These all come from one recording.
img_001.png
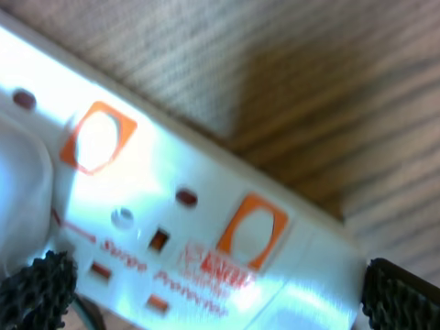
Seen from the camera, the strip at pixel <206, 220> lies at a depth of 89 mm.
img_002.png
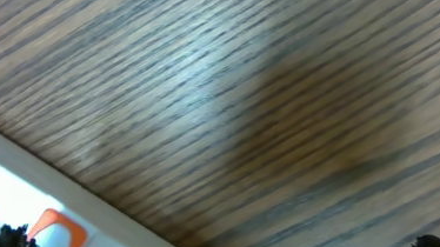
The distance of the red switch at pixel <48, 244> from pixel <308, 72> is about 96 mm.
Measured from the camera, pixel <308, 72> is 124 mm away.
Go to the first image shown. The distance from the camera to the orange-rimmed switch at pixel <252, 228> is 90 mm.
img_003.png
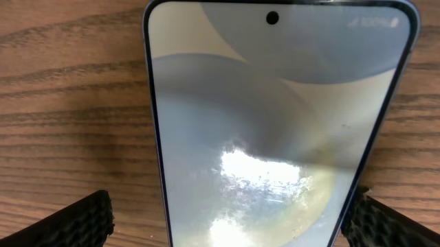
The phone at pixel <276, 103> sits 75 mm from the camera.
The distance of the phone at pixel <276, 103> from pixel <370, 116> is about 32 mm.
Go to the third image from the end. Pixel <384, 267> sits 87 mm from the camera.
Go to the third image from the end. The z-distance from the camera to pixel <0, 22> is 87 mm.
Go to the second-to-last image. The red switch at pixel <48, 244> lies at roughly 115 mm from the camera.
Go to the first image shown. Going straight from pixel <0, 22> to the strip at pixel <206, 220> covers 84 mm.
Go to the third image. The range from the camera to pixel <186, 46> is 73 mm.
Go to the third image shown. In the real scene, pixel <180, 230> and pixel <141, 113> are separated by 65 mm, point to point.
